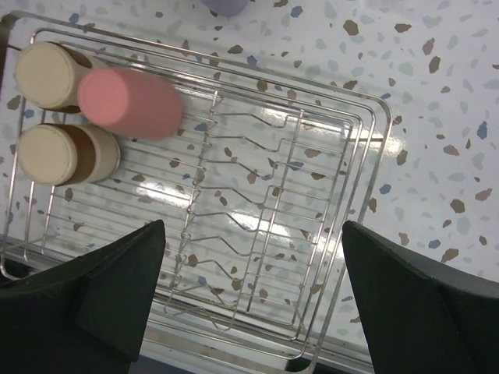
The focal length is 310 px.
Since the pink cup at (129, 101) won't move, the rack at (269, 163) must go to the left in the image to meet it.
Pushing the pink cup at (129, 101) to the rack at (269, 163) moves it, in depth from the camera, farther
Toward the rack at (269, 163), the pink cup at (129, 101) must move in the image in this vertical direction: down.
